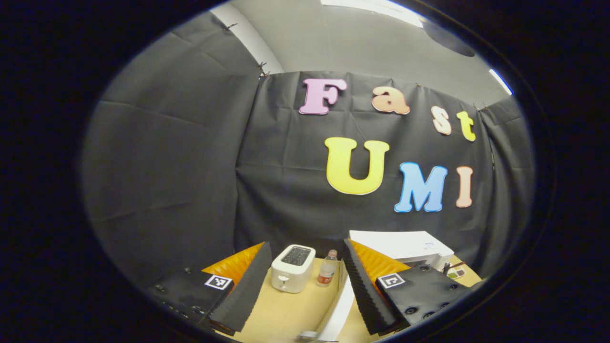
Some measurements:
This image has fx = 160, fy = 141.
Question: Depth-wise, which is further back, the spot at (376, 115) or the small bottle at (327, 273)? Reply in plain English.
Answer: The spot at (376, 115) lies farther out.

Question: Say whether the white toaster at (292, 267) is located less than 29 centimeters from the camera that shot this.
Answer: No.

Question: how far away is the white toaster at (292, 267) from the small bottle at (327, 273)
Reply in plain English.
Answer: Looks like 16 centimeters.

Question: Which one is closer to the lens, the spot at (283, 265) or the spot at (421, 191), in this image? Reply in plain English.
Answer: Should be the spot at (283, 265).

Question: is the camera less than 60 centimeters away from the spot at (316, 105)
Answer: No.

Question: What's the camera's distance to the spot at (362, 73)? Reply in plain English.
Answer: 83 centimeters or so.

